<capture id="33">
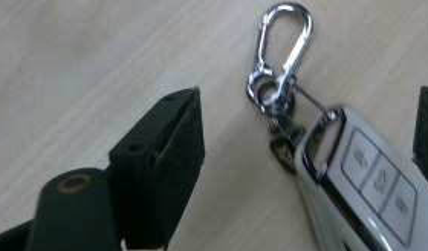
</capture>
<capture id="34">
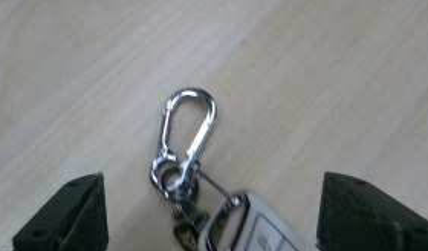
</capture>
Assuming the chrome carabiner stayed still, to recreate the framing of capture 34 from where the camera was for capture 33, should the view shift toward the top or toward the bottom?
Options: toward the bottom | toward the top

toward the top

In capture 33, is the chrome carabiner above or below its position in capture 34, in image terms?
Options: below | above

above

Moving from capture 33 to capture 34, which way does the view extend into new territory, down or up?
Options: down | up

up

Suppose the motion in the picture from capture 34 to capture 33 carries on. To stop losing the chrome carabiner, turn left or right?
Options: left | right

right

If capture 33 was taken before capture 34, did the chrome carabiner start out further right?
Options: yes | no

yes

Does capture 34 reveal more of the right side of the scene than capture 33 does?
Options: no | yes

yes

